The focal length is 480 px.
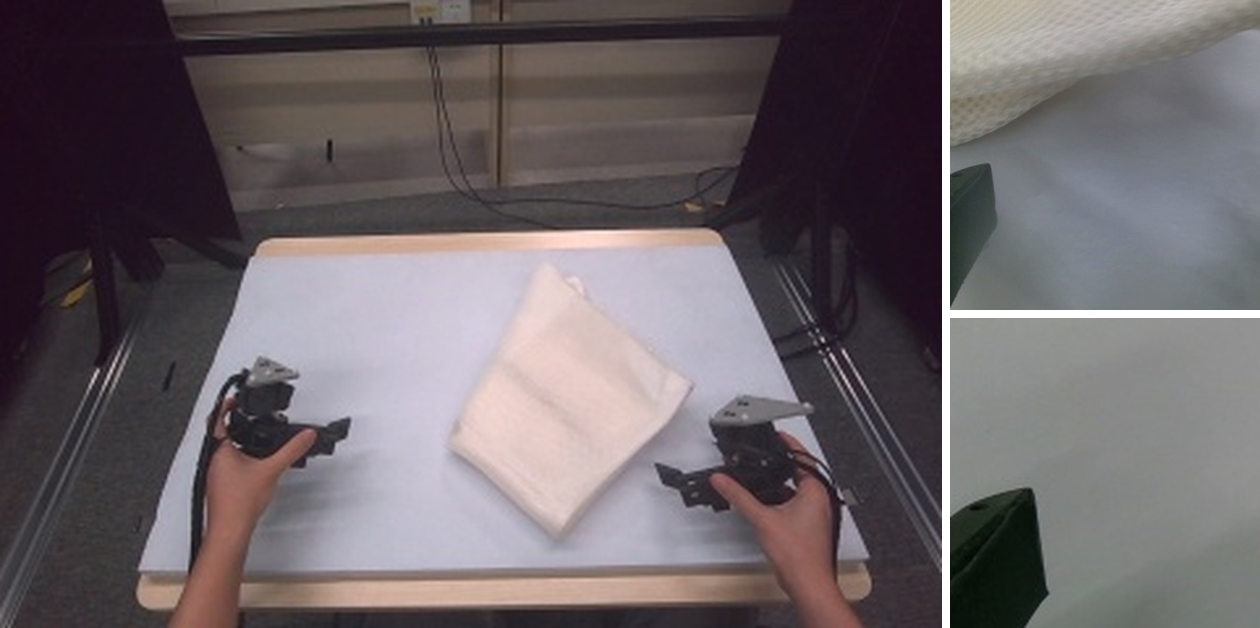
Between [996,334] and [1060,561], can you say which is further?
[996,334]

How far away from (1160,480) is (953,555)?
0.086 meters

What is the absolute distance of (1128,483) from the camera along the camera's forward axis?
0.150 metres

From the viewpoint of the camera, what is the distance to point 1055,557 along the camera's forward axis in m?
0.143

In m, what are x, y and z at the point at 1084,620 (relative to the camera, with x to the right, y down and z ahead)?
(-0.005, 0.040, 0.134)

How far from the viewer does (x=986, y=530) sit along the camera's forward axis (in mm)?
79

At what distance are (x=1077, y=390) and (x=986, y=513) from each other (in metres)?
0.090

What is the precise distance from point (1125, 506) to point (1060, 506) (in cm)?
1.9

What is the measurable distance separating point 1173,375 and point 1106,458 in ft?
0.128

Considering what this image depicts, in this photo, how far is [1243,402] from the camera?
15.7 cm

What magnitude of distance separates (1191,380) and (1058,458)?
52 millimetres

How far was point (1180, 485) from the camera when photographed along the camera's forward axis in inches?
5.79

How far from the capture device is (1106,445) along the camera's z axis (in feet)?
0.513

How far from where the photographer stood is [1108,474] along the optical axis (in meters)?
0.152

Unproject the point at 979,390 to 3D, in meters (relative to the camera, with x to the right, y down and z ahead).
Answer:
(-0.040, -0.027, 0.171)

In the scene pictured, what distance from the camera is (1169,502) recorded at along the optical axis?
145 mm

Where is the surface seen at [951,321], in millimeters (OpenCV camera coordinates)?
(-53, -54, 185)

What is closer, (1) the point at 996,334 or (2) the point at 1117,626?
(2) the point at 1117,626

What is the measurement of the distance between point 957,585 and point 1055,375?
0.111m

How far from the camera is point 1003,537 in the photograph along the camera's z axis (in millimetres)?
82
